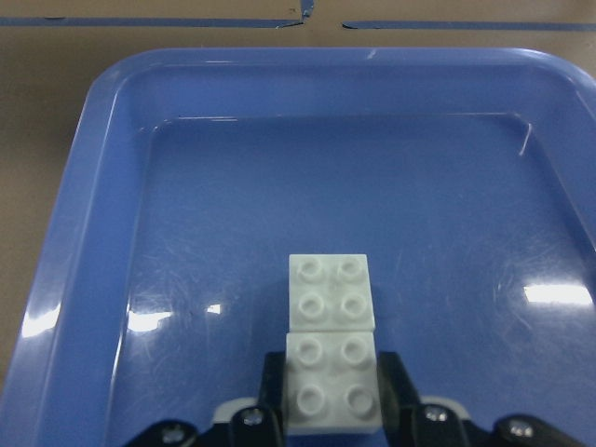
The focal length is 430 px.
(1) Give the two-axis move, ignoring depth, that centers the gripper on the blue tray at 88,242. Give it in centimeters. Use a full sentence.
Solution: The sideways and vertical offset from the gripper's axis to the blue tray at 88,242 is 9.5 centimetres left and 5.0 centimetres up.
(2) how far forward must the claw go to be level with the blue tray at 88,242
Give it in centimeters. Use a full sentence.
Solution: The approach-axis offset between the TCP and the blue tray at 88,242 is 1.4 centimetres.
